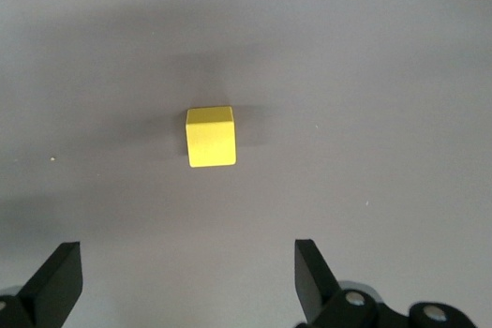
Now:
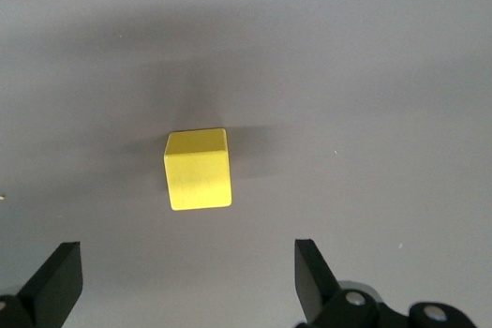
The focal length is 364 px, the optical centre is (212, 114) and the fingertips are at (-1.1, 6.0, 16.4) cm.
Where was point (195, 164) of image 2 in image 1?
[209, 131]
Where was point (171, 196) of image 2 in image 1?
[190, 156]
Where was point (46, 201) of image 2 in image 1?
[88, 161]
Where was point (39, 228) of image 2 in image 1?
[82, 184]
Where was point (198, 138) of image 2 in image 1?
[211, 112]
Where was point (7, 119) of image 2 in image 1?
[59, 93]
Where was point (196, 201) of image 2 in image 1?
[208, 160]
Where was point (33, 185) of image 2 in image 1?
[78, 148]
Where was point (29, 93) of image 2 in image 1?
[76, 71]
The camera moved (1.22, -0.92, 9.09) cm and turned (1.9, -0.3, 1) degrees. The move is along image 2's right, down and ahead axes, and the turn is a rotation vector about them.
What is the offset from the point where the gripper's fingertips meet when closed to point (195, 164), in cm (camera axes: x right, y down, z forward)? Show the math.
Same point in image 1: (209, 131)
Lens distortion: small
Corrected for the turn = (209, 131) rotated by (-1.9, 0.3, -1) degrees = (211, 143)
Parallax in y = 143 - 164 = -21 px
Pixels from centre = 143 - 114 = 29 px
Depth = (focal length * move down - pixels from centre * move ahead) / parallax = (364 * (-0.92) - 29 * 9.09) / (-21) = (-334.88 - 263.61) / (-21) = -598.49 / (-21) = 28.5 cm
Right of the camera = (x - centre x) * depth / focal length = (195 - 212) * 28.5 / 364 = -1.3 cm
Down from the camera = (y - centre y) * depth / focal length = (164 - 114) * 28.5 / 364 = 3.9 cm
From the fingertips = (right, down, depth) - fingertips = (-1.3, 3.9, 28.5) - (-1.1, 6.0, 16.4) = (-0.2, -2.1, 12.1) cm
If I closed now, would that point be between the fingertips? no
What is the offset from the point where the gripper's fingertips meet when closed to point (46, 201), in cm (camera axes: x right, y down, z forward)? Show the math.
Same point in image 1: (88, 161)
Lens distortion: small
Corrected for the turn = (88, 161) rotated by (-1.9, 0.3, -1) degrees = (90, 175)
Parallax in x = 90 - 46 = 44 px
Pixels from centre = 90 - 212 = -122 px
Depth = (focal length * move right - pixels from centre * move ahead) / parallax = (364 * 1.22 - (-122) * 9.09) / 44 = (444.08 - (-1108.98)) / 44 = 1553.06 / 44 = 35.3 cm
Right of the camera = (x - centre x) * depth / focal length = (46 - 212) * 35.3 / 364 = -16.1 cm
Down from the camera = (y - centre y) * depth / focal length = (201 - 114) * 35.3 / 364 = 8.4 cm
From the fingertips = (right, down, depth) - fingertips = (-16.1, 8.4, 35.3) - (-1.1, 6.0, 16.4) = (-15.0, 2.4, 18.9) cm
If I closed now, would that point be between the fingertips? no
